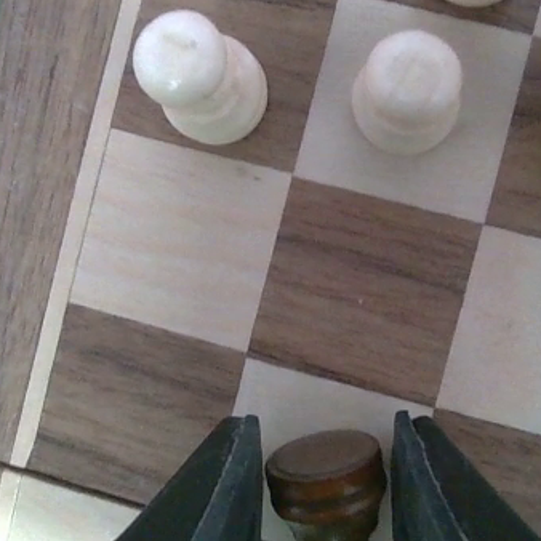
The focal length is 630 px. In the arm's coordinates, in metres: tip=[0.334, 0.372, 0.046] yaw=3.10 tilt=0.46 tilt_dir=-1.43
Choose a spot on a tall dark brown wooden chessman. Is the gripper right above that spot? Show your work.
Tall dark brown wooden chessman: pixel (327, 477)
Going straight down, the gripper lands at: (325, 455)
Gap right in the picture ≈ 0.001 m
Gap up in the picture ≈ -0.001 m
Picture right, in the arm's axes = (cos(yaw), sin(yaw)) = (cos(3.10), sin(3.10)) = (-0.999, 0.042)
Picture up, in the arm's axes = (-sin(yaw), cos(yaw)) = (-0.042, -0.999)
Move = gap right × picture right + gap up × picture up = 0.001 × (-0.999, 0.042) + (-0.001) × (-0.042, -0.999) = (-0.001, 0.001) m
New position = tip + move = (0.334, 0.372) + (-0.001, 0.001) = (0.333, 0.373) m
Length of the move = √((-0.001)² + 0.001²) = 0.001 m
Lined up (within 0.02 m)? 0.001 < 0.02, so yes
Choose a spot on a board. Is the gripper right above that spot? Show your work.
Board: pixel (306, 279)
Going straight down, the gripper lands at: (325, 455)
Gap right in the picture ≈ -0.003 m
Gap up in the picture ≈ 0.027 m
Picture right, in the arm's axes = (cos(yaw), sin(yaw)) = (cos(3.10), sin(3.10)) = (-0.999, 0.042)
Picture up, in the arm's axes = (-sin(yaw), cos(yaw)) = (-0.042, -0.999)
Move = gap right × picture right + gap up × picture up = -0.003 × (-0.999, 0.042) + 0.027 × (-0.042, -0.999) = (0.002, -0.027) m
New position = tip + move = (0.334, 0.372) + (0.002, -0.027) = (0.336, 0.345) m
Length of the move = √(0.002² + (-0.027)²) = 0.027 m
Lined up (within 0.02 m)? 0.027 ≥ 0.02, so no
